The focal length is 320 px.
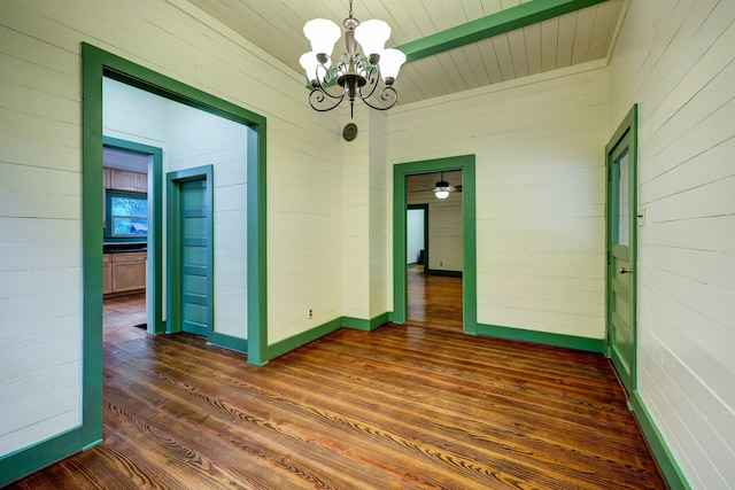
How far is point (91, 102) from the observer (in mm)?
1827

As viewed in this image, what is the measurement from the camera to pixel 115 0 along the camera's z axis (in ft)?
6.47

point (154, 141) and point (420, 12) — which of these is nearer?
point (420, 12)

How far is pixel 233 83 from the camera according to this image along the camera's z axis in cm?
275

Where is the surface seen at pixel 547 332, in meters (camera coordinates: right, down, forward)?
(1.97, 0.96, 3.50)

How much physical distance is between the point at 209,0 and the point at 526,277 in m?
3.87

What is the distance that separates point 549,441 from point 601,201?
8.01 feet

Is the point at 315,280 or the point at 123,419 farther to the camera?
the point at 315,280

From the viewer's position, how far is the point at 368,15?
101 inches

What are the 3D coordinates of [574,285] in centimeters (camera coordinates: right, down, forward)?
(218, 42, 335)

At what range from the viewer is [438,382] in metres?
2.67

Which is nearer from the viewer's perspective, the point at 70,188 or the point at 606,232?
the point at 70,188

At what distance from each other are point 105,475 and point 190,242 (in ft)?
8.81

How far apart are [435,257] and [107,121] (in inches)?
328

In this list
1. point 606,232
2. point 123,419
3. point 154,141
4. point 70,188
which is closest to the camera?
point 70,188

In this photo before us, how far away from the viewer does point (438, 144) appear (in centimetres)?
408

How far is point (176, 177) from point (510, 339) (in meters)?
4.40

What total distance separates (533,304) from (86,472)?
3866mm

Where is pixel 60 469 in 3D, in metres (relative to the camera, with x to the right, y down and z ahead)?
(-1.63, 1.19, 1.69)

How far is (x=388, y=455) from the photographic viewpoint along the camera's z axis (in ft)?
5.90

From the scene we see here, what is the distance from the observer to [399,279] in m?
4.38

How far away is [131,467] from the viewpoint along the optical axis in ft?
5.65

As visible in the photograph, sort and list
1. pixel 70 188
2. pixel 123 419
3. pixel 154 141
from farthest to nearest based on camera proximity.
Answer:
pixel 154 141
pixel 123 419
pixel 70 188
